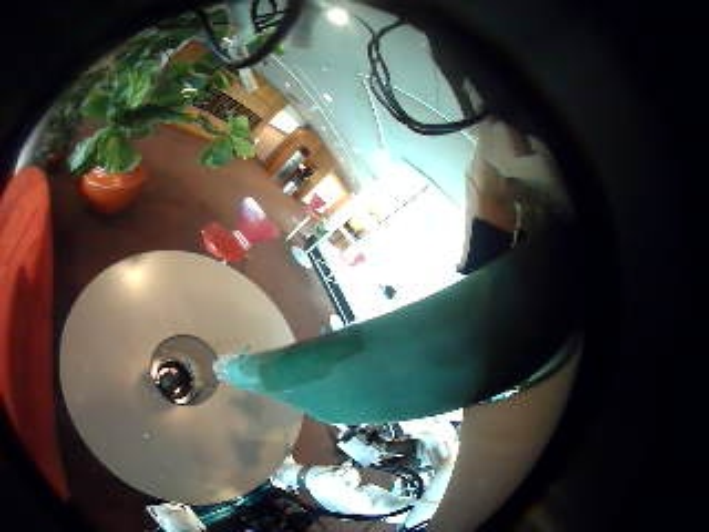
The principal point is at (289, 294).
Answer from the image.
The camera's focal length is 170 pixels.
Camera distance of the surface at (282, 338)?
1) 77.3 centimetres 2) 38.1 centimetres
1

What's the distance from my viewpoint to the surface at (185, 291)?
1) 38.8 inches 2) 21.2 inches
2

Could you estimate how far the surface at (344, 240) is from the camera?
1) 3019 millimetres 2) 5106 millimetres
2

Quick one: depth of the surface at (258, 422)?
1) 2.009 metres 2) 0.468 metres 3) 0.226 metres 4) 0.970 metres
2

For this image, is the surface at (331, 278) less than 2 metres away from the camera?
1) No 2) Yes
1

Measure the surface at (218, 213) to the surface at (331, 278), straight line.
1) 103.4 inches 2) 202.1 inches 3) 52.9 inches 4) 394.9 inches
1

